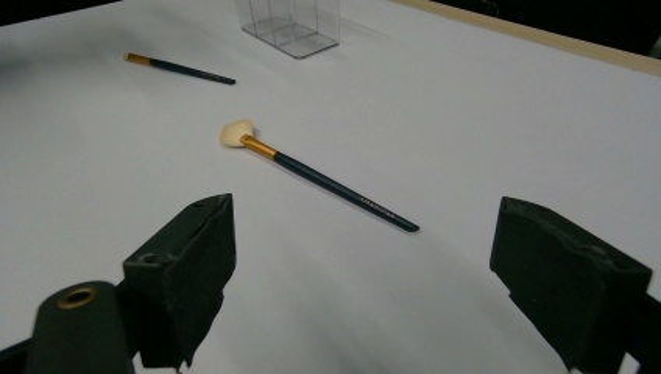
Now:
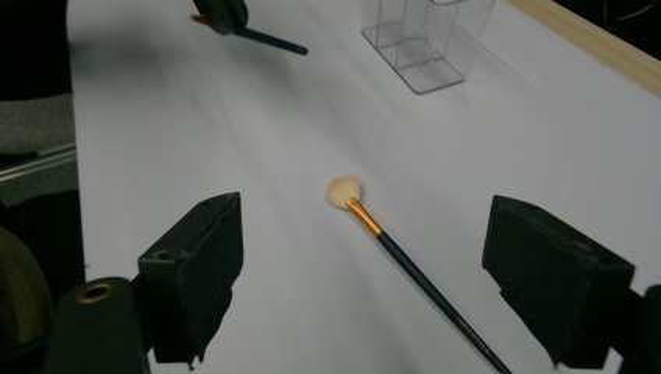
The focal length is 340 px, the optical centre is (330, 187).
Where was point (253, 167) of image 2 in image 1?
[144, 138]
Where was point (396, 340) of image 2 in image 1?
[305, 232]
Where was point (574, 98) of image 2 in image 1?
[431, 41]
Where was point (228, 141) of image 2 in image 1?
[116, 124]
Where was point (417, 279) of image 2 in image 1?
[316, 181]
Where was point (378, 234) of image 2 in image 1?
[273, 155]
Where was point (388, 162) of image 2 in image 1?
[279, 108]
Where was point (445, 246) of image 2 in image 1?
[340, 154]
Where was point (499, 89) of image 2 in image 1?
[369, 45]
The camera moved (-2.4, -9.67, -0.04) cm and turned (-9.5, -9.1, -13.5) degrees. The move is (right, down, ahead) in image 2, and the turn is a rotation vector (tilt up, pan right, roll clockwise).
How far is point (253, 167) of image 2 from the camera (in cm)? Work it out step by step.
Same point in image 1: (144, 138)
Lens distortion: small
Corrected for the turn = (144, 138) rotated by (9.5, 9.1, 13.5) degrees = (224, 49)
Shift in y = 49 - 167 = -118 px
Pixels from centre = 49 - 187 = -138 px
Depth = (focal length * move down - pixels from centre * move ahead) / shift = (340 * (-9.67) - (-138) * (-0.04)) / (-118) = (-3287.8 - 5.52) / (-118) = -3293.32 / (-118) = 27.9 cm
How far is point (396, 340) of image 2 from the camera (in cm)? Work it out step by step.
Same point in image 1: (305, 232)
Lens distortion: small
Corrected for the turn = (305, 232) rotated by (9.5, 9.1, 13.5) degrees = (356, 175)
Shift in y = 175 - 340 = -165 px
Pixels from centre = 175 - 187 = -12 px
Depth = (focal length * move down - pixels from centre * move ahead) / shift = (340 * (-9.67) - (-12) * (-0.04)) / (-165) = (-3287.8 - 0.48) / (-165) = -3288.28 / (-165) = 19.9 cm
